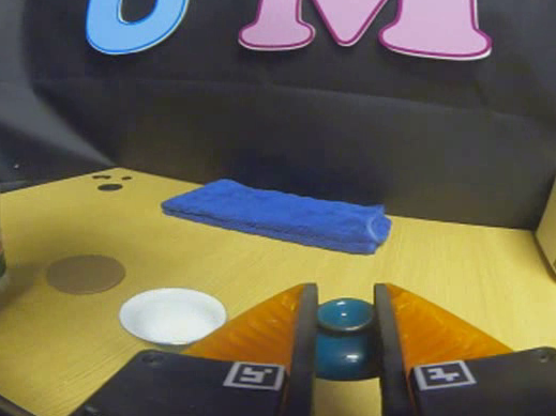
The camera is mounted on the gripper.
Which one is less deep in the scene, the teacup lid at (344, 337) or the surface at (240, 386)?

the surface at (240, 386)

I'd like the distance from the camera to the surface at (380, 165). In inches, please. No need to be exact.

21in

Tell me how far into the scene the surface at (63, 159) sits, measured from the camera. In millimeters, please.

801mm

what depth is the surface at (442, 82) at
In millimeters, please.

418mm

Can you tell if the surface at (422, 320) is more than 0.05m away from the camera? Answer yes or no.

yes

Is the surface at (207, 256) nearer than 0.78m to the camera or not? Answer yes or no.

yes

